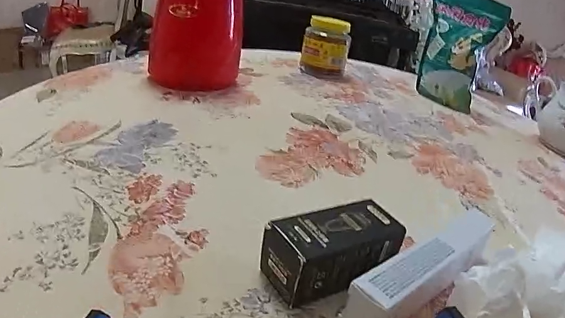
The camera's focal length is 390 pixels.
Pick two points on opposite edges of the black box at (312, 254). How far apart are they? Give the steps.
Actual span ≈ 9.3 cm
Edges: (261, 271), (401, 225)
Apparent span = sqrt((401 - 261)^2 + (271 - 225)^2) = 147 px
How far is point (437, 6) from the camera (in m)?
0.664
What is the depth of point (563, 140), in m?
0.599
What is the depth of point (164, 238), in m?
0.250
